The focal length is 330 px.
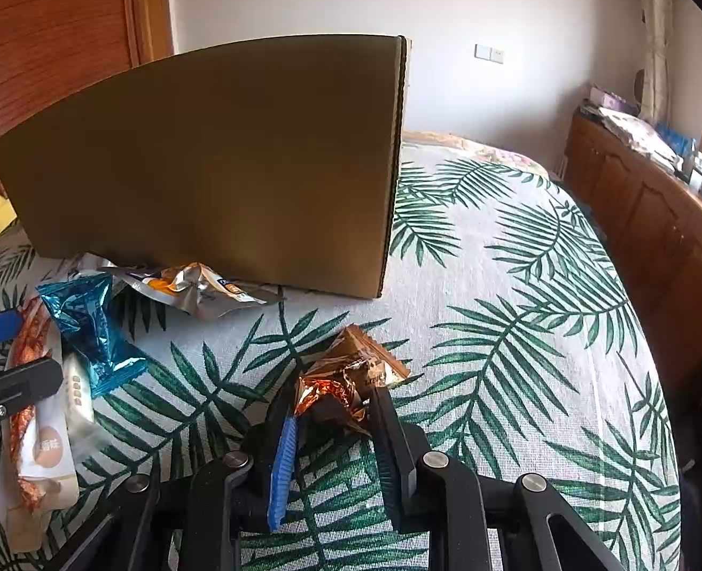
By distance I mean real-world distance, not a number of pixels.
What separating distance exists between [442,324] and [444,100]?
192.5cm

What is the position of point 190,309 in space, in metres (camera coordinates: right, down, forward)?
(-0.066, 0.009, 0.124)

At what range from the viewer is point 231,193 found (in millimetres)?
132

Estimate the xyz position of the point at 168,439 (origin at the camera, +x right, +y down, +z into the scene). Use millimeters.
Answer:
(-73, 61, 106)

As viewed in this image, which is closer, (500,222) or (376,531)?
(376,531)

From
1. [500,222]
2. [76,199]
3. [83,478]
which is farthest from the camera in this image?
[500,222]

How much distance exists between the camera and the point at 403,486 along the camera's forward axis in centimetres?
6.8

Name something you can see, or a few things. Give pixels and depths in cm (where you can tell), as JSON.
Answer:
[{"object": "blue foil packet", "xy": [91, 333], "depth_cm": 11.0}, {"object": "copper foil snack", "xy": [353, 376], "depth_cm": 11.5}, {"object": "wooden cabinet", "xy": [663, 237]}, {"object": "wooden slatted door", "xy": [48, 39]}, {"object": "silver-orange packet", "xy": [197, 291], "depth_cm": 12.3}]

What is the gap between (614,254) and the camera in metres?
1.141

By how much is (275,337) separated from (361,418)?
2.34 inches

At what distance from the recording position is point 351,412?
0.107 meters

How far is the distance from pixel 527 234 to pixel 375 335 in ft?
0.507

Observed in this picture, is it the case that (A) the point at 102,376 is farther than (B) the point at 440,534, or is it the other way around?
(A) the point at 102,376

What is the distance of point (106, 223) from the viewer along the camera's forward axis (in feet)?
0.508

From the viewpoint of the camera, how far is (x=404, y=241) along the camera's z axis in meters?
0.204

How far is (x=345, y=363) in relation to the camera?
119mm

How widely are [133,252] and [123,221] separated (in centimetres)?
2.5

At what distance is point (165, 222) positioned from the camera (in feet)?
0.488
